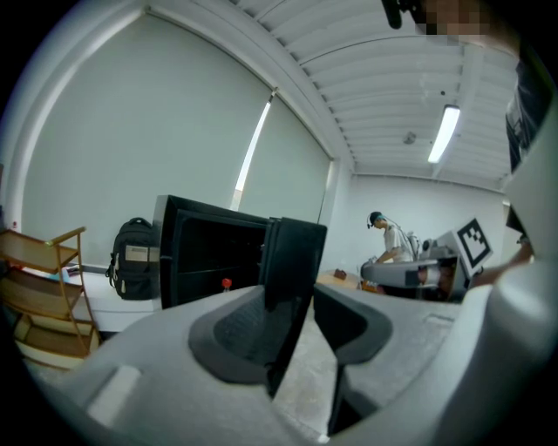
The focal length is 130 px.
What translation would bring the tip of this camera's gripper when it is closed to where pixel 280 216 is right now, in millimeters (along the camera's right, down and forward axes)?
(-35, -119, 1404)

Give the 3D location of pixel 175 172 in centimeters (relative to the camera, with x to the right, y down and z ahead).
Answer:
(-71.1, -32.8, 70.4)

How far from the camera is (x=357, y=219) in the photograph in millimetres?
2688

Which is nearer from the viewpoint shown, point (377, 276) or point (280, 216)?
point (377, 276)

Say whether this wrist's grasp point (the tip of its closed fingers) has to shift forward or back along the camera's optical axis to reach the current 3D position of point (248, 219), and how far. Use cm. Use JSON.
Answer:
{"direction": "forward", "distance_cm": 16.0}

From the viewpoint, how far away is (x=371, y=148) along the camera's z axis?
6.461 feet

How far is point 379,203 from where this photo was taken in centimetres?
246.4

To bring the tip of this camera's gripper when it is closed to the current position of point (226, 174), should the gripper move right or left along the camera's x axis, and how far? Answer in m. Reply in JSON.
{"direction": "left", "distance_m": 0.467}

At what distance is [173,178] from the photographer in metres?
0.699

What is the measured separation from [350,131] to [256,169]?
177.8 centimetres

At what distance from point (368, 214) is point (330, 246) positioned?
3.936ft

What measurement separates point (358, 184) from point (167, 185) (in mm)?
3313

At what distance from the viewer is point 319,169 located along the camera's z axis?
6.583ft

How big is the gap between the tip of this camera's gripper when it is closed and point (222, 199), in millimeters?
1057

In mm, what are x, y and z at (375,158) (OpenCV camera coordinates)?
(1898, -1299, 2219)

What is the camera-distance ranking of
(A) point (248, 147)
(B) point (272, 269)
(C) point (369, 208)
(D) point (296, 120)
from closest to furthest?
(B) point (272, 269)
(A) point (248, 147)
(D) point (296, 120)
(C) point (369, 208)

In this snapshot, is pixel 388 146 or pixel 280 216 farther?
pixel 388 146

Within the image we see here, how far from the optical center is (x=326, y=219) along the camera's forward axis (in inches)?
86.75

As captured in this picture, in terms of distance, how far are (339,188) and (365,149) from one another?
3.089ft

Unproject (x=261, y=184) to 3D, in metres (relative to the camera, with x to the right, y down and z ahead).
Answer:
(-0.209, -0.370, 1.241)

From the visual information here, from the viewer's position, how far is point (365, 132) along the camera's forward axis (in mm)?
1669

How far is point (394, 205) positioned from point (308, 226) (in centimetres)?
322.5

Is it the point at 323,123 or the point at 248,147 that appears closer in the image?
the point at 248,147

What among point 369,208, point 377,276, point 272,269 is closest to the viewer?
point 272,269

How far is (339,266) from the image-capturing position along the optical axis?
9.029 ft

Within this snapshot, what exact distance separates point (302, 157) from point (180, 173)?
142.1cm

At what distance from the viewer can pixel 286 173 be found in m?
1.476
